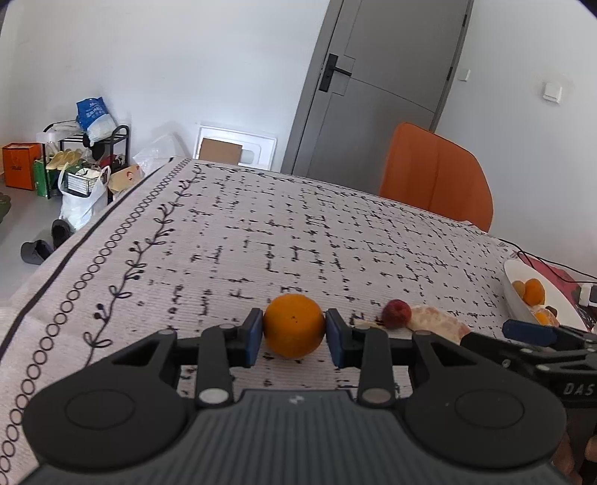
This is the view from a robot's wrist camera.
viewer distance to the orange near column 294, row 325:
132 millimetres
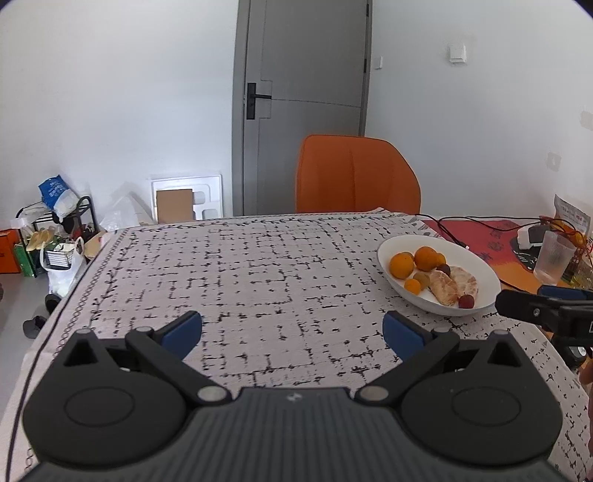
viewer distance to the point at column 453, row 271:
399 millimetres
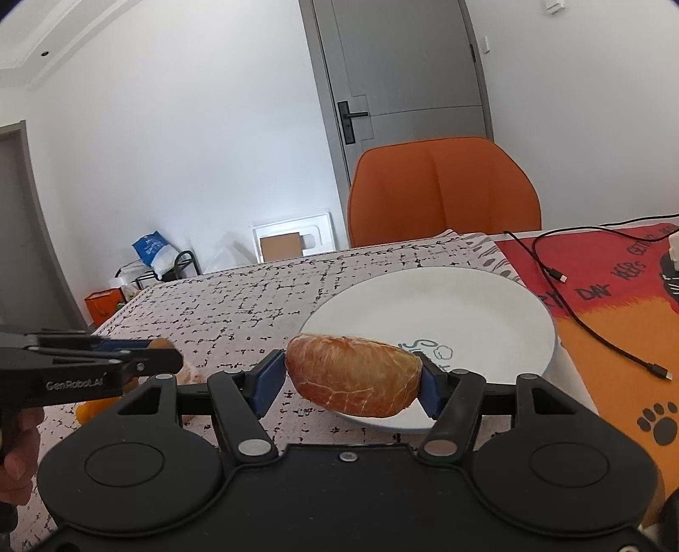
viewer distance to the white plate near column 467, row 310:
284 millimetres
